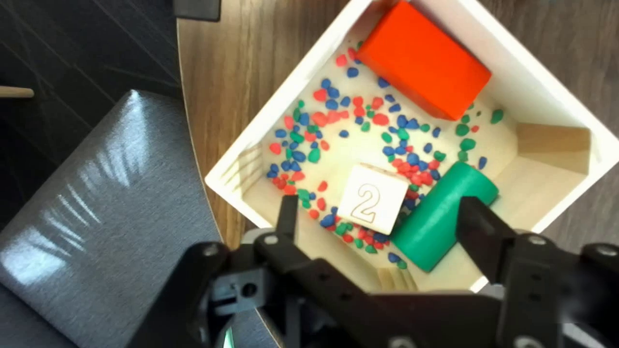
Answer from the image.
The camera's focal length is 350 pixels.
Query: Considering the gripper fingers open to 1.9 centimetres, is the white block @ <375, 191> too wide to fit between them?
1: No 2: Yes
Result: 2: Yes
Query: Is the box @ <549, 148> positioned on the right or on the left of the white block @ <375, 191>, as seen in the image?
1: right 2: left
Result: 1: right
